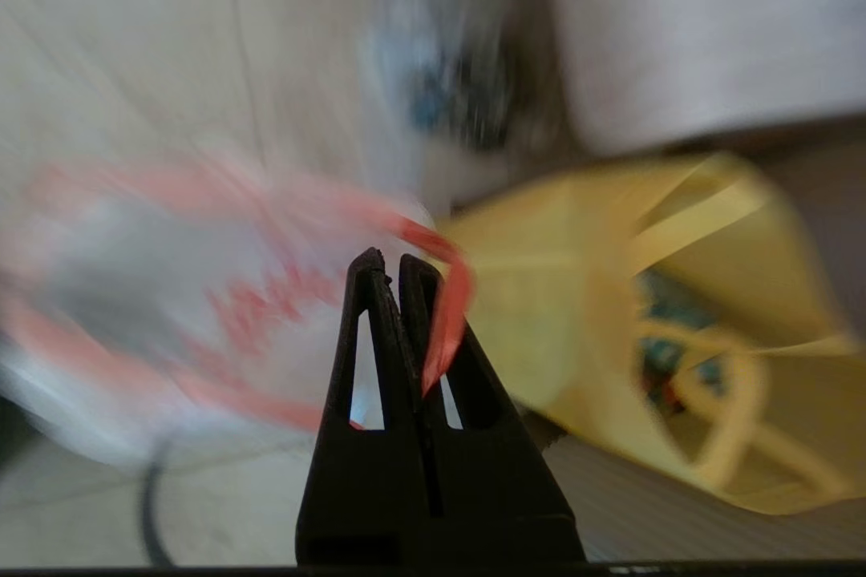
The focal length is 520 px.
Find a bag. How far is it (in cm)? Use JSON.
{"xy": [690, 219], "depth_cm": 31.3}
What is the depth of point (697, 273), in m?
0.386
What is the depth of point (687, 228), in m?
0.318
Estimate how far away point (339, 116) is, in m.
0.592
